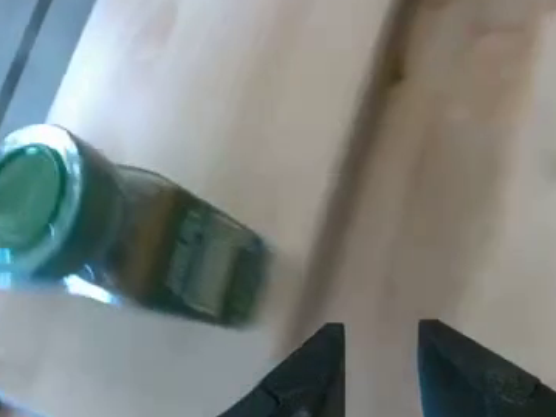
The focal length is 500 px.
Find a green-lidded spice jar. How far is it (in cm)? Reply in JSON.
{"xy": [84, 225], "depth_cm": 13.2}
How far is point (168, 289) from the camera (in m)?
0.16
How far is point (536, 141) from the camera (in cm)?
24.4
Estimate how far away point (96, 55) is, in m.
0.30
